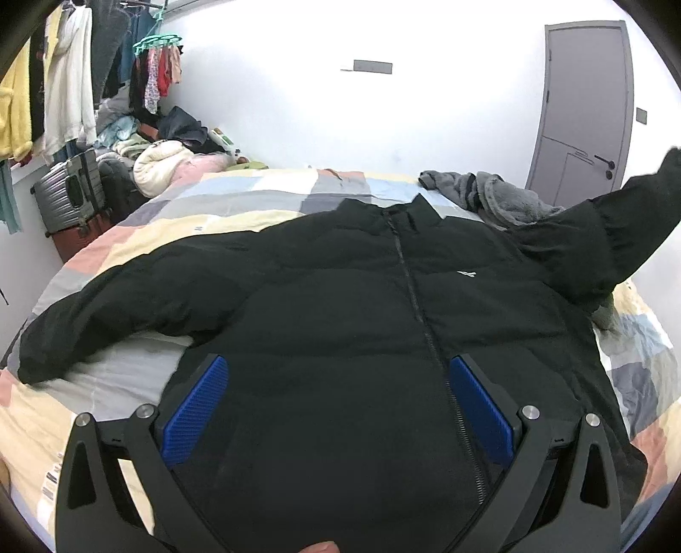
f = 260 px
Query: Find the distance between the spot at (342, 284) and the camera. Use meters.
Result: roughly 0.352 meters
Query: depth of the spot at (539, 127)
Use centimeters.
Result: roughly 125.4 centimeters
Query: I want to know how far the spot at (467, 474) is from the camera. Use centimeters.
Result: roughly 15.3 centimeters
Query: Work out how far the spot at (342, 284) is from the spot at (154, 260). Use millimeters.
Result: roughly 276 millimeters
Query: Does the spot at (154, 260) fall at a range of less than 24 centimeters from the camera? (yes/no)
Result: no
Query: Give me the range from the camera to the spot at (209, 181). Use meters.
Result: roughly 0.828 meters
